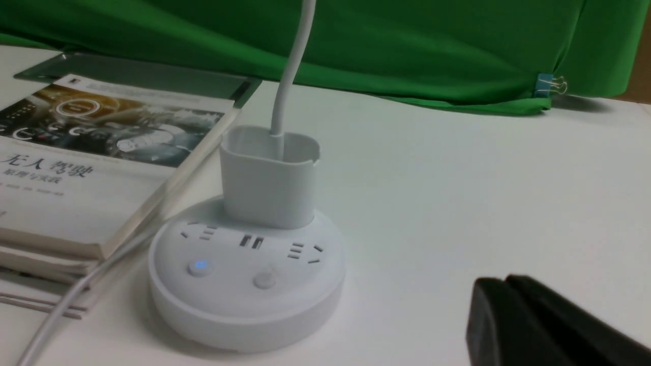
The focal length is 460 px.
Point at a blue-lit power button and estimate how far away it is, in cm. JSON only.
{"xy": [200, 267], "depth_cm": 29.2}
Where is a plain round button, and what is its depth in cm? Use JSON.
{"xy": [265, 278], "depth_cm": 29.0}
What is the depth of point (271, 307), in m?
0.275
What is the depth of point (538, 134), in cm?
59.3
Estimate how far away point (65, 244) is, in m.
0.293
